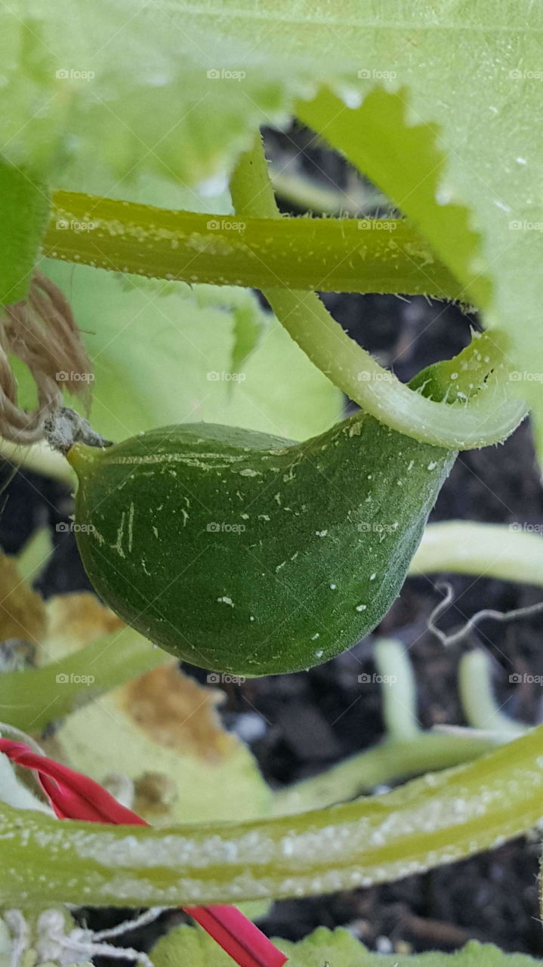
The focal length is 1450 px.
| nearer to lens (the young cucumber / the fruit stem attachment at (360, 363)) | the fruit stem attachment |
| width of the young cucumber in scene | 0.053 metres |
